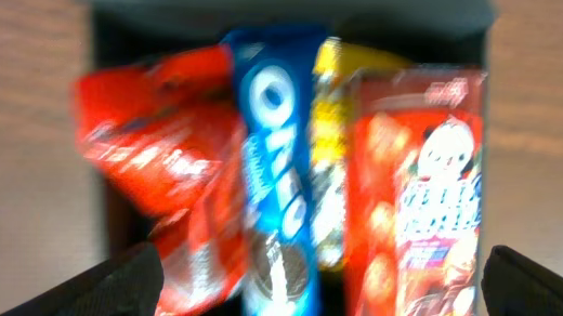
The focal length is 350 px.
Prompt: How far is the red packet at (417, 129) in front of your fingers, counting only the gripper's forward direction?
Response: 0.079 m

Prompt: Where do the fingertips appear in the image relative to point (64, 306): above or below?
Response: above

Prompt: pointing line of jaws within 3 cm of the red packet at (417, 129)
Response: no

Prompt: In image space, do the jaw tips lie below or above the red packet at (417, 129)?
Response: below

